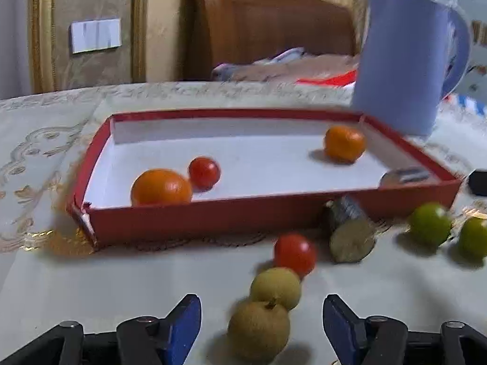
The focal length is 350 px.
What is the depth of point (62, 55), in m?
0.776
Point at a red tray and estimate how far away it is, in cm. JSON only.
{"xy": [266, 213], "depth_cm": 23.7}
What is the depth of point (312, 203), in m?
0.242
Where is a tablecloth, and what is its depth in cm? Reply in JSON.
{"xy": [8, 262], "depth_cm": 19.2}
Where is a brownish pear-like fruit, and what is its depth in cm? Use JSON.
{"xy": [259, 330], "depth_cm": 15.0}
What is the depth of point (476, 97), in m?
2.933
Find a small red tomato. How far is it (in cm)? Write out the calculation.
Location: (204, 172)
Endpoints: (203, 156), (206, 190)
Span in pixels = sqrt((206 - 203)^2 + (190 - 156)^2) = 34 px
Actual span ≈ 2.9 cm
Depth = focal length * actual span / span in pixels = 350 * 2.9 / 34 = 29.9 cm
